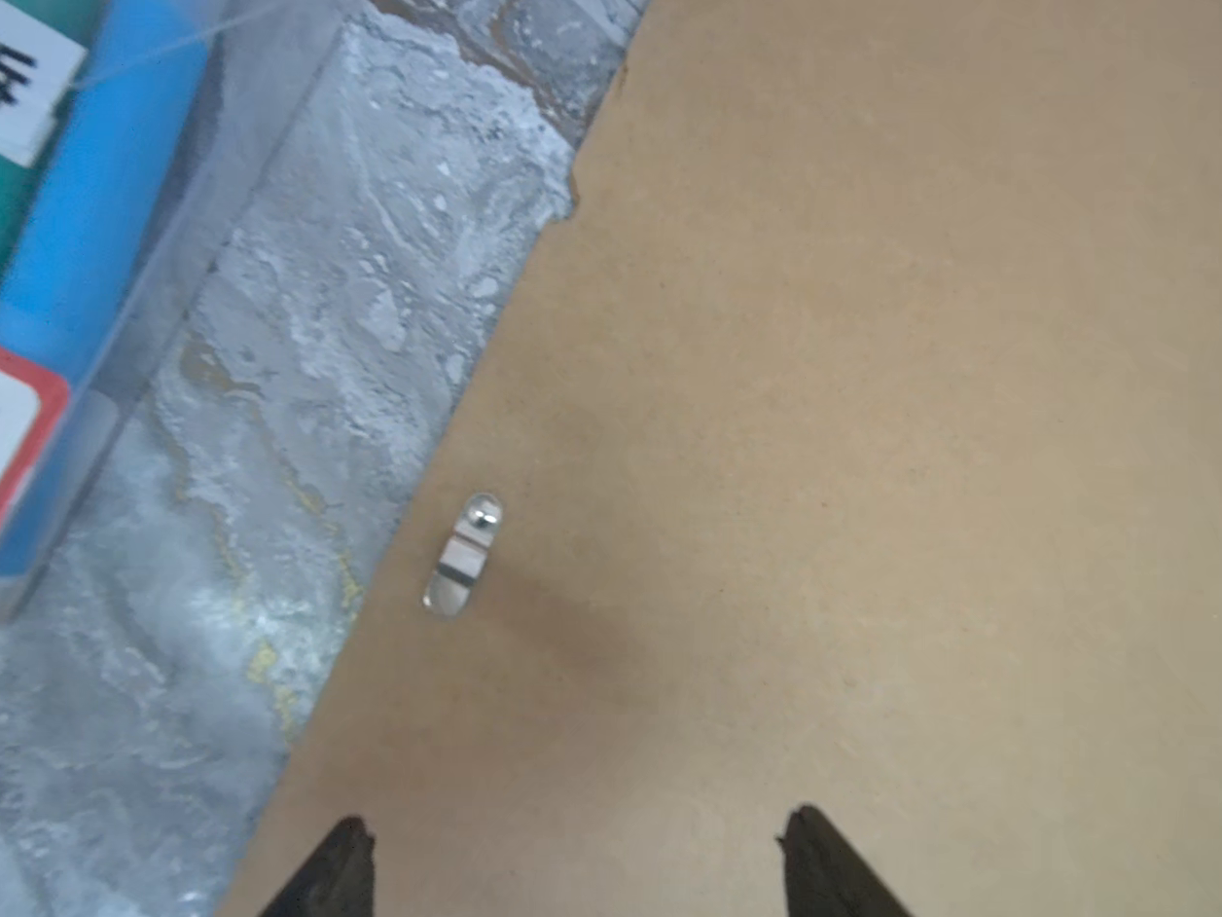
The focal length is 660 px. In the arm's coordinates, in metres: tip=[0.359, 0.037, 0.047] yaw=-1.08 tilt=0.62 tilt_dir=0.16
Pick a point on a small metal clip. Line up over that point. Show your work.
Small metal clip: at (463, 557)
Spot straight below the gripper: (530, 770)
Error right in the image ≈ -0.013 m
Error up in the image ≈ 0.039 m
Image right, in the arm's axes = (cos(yaw), sin(yaw)) = (cos(-1.08), sin(-1.08)) = (0.471, -0.882)
Image up, in the arm's axes = (-sin(yaw), cos(yaw)) = (0.882, 0.471)
Move = error right × image right + error up × image up = -0.013 × (0.471, -0.882) + 0.039 × (0.882, 0.471) = (0.028, 0.030) m
Target = tip + move = (0.359, 0.037) + (0.028, 0.030) = (0.387, 0.067) m
Distance to move = √(0.028² + 0.030²) = 0.041 m
Lined up to begin with (within 0.02 m)? 0.041 ≥ 0.02, so no
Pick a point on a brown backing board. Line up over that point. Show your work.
Brown backing board: at (988, 422)
Spot straight below the gripper: (530, 770)
Error right in the image ≈ 0.114 m
Error up in the image ≈ 0.068 m
Image right, in the arm's axes = (cos(yaw), sin(yaw)) = (cos(-1.08), sin(-1.08)) = (0.471, -0.882)
Image up, in the arm's axes = (-sin(yaw), cos(yaw)) = (0.882, 0.471)
Move = error right × image right + error up × image up = 0.114 × (0.471, -0.882) + 0.068 × (0.882, 0.471) = (0.114, -0.069) m
Target = tip + move = (0.359, 0.037) + (0.114, -0.069) = (0.473, -0.032) m
Distance to move = √(0.114² + (-0.069)²) = 0.133 m
Lined up to begin with (within 0.02 m)? 0.133 ≥ 0.02, so no
